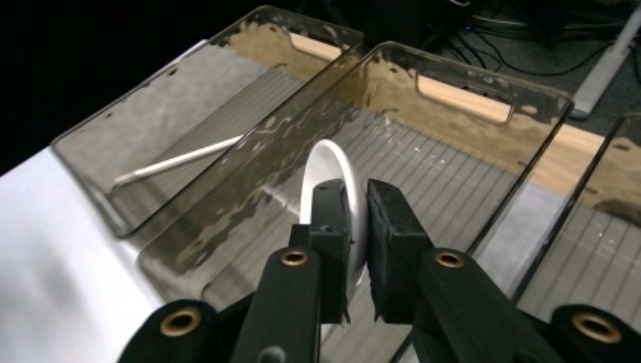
1. Estimate depth: the spot at x=401, y=153.
30.6 cm.
2. please estimate depth for the spot at x=479, y=259
23.2 cm.
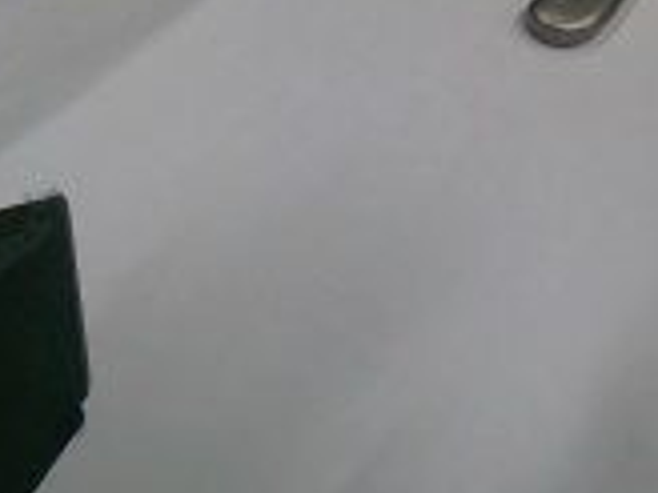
3. Estimate depth: the spot at x=158, y=226.
17.9 cm.
4. please estimate depth for the spot at x=403, y=62
20.6 cm.
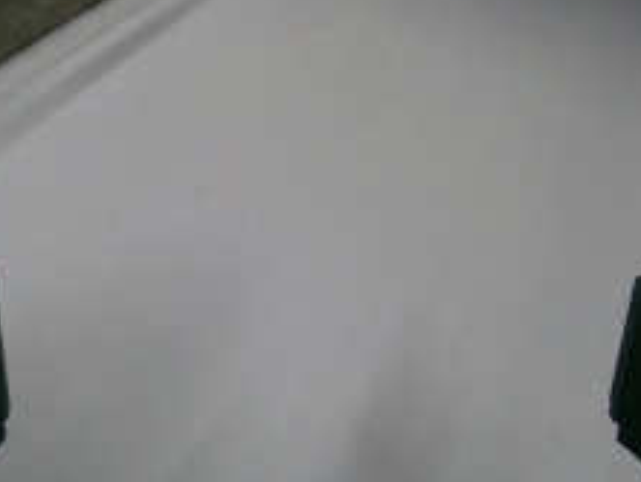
5. Estimate depth: the spot at x=250, y=468.
14.4 cm.
6. please estimate depth for the spot at x=216, y=286
17.6 cm.
